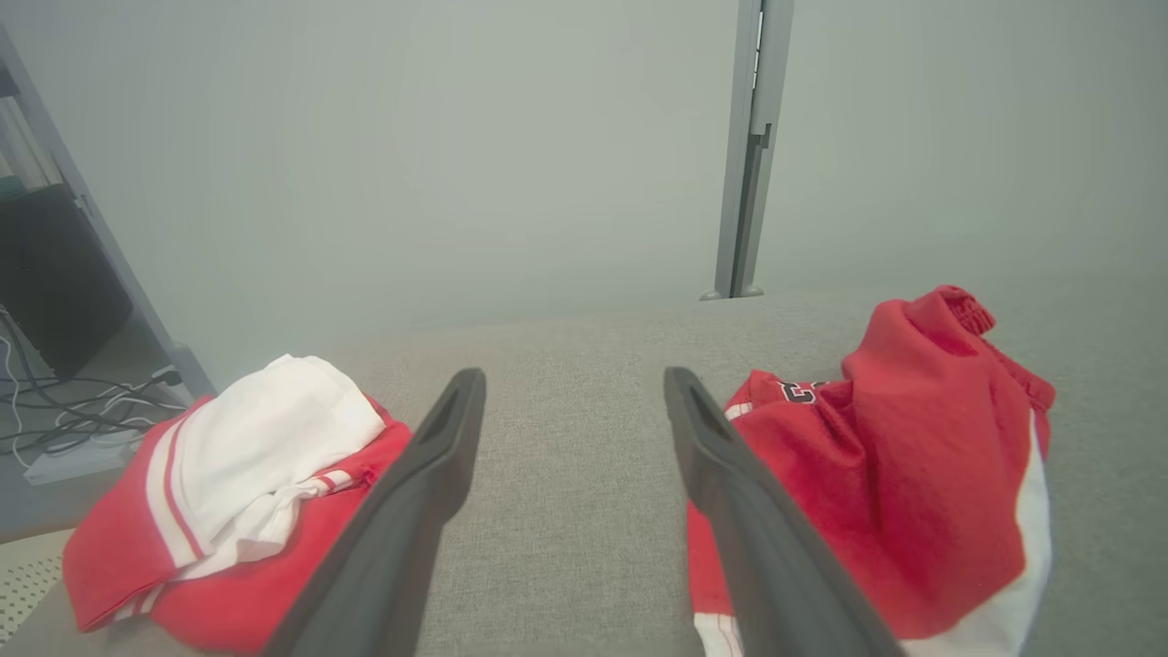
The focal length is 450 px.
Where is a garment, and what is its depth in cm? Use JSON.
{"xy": [902, 448], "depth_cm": 19.3}
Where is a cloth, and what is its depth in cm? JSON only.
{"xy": [289, 441], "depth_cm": 27.8}
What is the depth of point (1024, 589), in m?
0.154
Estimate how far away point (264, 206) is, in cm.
66.1
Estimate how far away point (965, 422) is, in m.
0.184
